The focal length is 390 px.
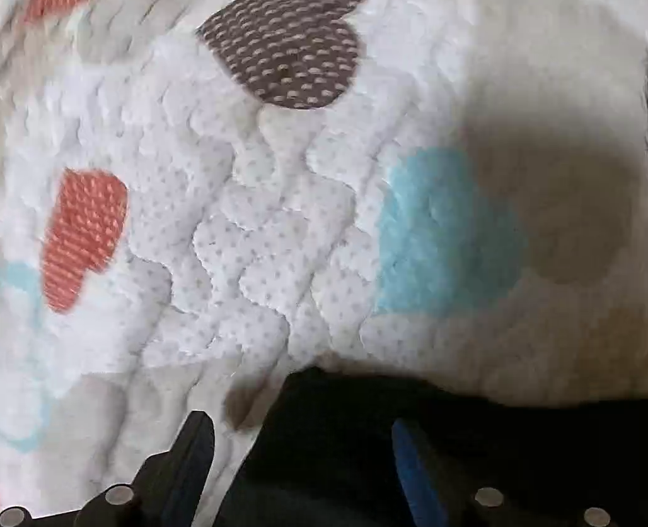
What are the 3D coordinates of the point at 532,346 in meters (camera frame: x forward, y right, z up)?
(0.115, 0.071, -0.026)

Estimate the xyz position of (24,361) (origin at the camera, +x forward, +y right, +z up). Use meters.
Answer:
(0.144, -0.146, -0.043)

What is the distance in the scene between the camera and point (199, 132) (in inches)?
5.37

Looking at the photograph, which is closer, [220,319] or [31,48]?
[220,319]

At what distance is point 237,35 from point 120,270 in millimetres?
106

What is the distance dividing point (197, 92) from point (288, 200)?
6.1 centimetres

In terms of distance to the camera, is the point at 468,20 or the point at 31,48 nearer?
the point at 468,20

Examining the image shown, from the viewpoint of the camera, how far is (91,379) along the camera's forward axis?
135 mm

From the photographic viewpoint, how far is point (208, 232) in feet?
0.433

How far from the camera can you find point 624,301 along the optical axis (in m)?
0.109

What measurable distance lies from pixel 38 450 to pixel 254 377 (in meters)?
0.128

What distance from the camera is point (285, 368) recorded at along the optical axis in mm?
127

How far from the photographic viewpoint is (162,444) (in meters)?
0.128

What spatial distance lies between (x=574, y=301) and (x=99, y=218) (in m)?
0.184

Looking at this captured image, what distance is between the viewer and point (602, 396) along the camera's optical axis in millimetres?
108

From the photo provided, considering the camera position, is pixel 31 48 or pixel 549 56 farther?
pixel 31 48

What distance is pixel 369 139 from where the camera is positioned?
12.8cm

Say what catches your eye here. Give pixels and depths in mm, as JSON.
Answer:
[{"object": "pants", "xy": [527, 451], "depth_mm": 107}, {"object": "quilt", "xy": [243, 200], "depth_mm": 131}]
